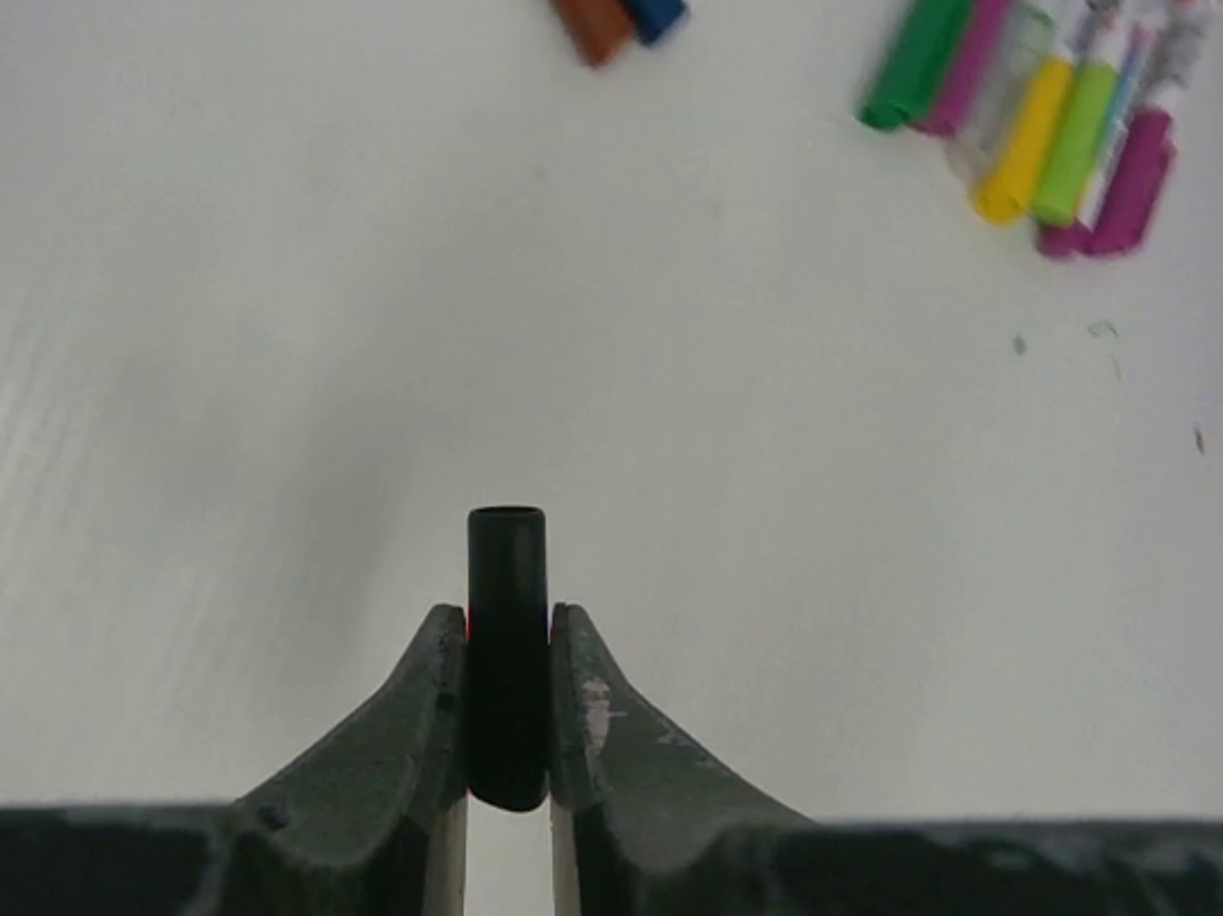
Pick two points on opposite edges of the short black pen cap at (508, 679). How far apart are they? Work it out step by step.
Actual size ≈ 4.0 cm
Opposite edges: (508, 508), (508, 810)
Apparent size = 810 - 508 = 302 px
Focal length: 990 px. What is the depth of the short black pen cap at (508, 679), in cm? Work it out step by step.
Depth = focal length · actual size / apparent size = 990 · 4.0 / 302 = 13.1 cm
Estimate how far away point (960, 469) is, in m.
0.254
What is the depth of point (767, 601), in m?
0.236
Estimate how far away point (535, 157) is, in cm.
20.9
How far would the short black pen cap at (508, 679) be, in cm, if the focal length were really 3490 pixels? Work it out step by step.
Depth = focal length · actual size / apparent size = 3490 · 4.0 / 302 = 46.2 cm
